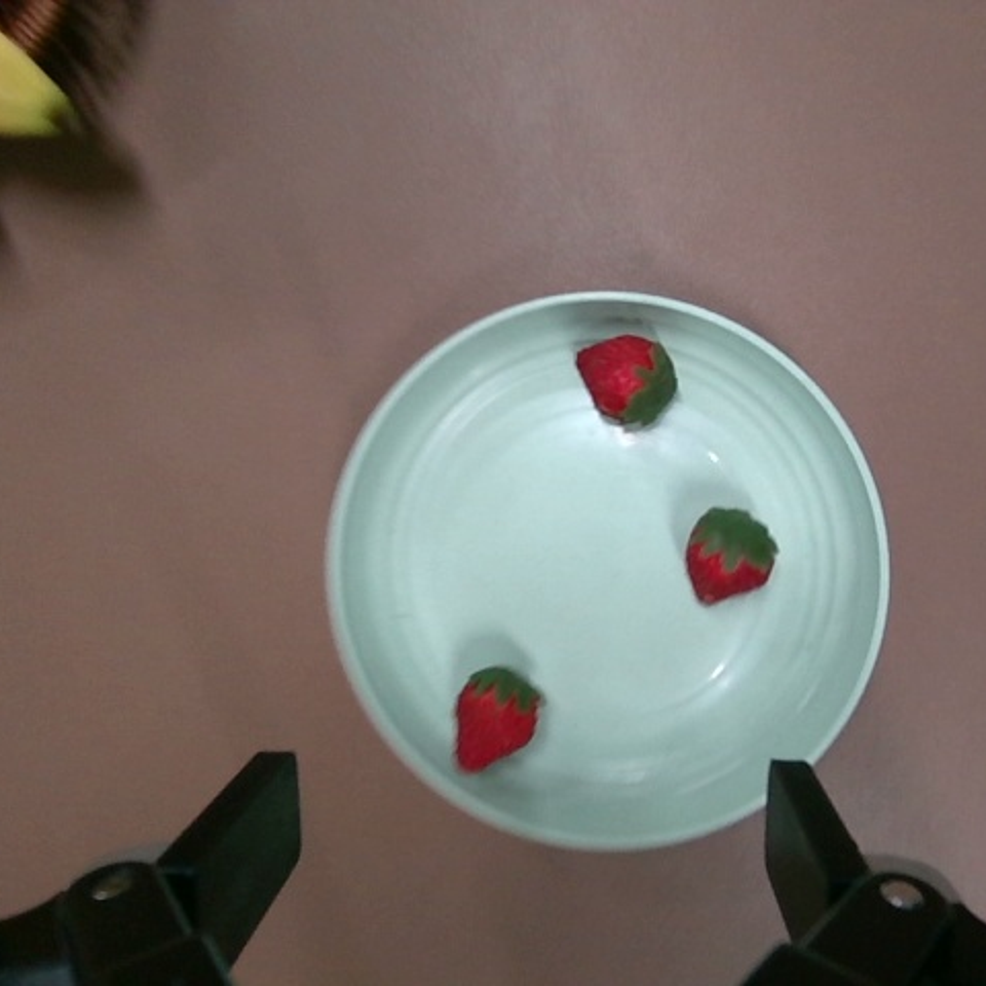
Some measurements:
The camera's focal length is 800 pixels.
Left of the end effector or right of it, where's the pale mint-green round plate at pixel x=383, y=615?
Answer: left
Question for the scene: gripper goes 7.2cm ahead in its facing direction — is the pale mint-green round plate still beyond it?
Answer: yes
